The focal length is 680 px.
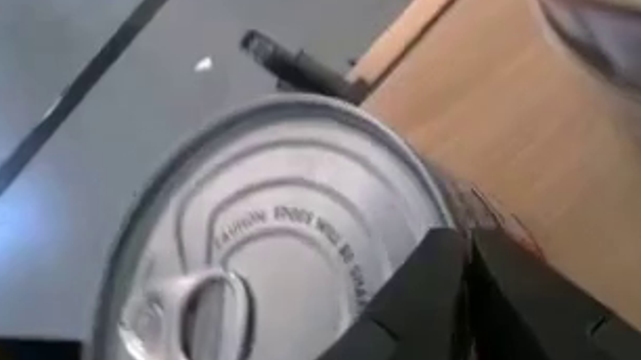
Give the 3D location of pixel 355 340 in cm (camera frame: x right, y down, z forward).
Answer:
(0.4, 1.6, 6.9)

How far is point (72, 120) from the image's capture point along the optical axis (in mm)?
1821

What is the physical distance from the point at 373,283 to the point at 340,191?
0.02 meters

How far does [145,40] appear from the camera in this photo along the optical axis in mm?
1755

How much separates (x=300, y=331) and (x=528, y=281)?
0.154 feet

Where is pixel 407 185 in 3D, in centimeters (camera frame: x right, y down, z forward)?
(1.5, 0.1, 11.5)

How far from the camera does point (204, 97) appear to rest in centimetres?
159.4

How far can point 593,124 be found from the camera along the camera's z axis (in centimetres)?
16.4

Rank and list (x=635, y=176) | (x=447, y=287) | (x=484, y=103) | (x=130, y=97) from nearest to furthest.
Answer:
(x=447, y=287) → (x=635, y=176) → (x=484, y=103) → (x=130, y=97)

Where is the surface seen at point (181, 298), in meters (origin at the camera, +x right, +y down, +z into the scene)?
(-0.024, 0.020, 0.123)

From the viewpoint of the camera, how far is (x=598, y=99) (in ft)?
0.54

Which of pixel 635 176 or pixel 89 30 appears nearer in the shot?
pixel 635 176

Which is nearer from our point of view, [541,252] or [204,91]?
[541,252]

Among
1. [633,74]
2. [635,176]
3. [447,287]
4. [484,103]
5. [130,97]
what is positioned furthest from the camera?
[130,97]

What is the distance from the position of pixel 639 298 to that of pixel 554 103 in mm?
53

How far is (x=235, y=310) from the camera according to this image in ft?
0.40

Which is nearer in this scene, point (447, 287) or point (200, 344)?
point (447, 287)

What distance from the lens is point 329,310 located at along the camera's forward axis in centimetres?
11.5

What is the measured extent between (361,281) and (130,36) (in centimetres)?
178.8

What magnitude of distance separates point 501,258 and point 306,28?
1.43 m

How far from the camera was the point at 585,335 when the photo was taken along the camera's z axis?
0.221 ft

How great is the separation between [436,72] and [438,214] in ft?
0.29

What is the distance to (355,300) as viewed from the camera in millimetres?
114
